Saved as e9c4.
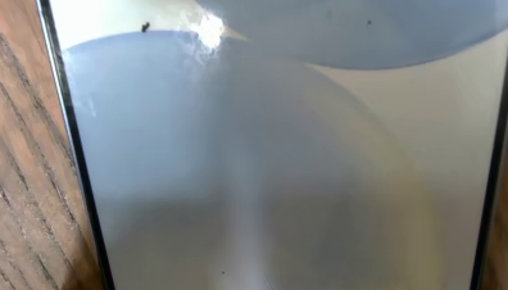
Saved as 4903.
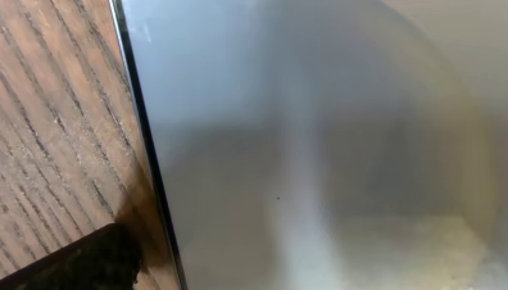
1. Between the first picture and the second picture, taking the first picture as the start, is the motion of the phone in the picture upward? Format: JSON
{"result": "yes"}
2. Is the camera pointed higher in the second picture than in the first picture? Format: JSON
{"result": "no"}
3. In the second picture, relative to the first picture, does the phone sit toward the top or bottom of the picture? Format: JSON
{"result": "top"}
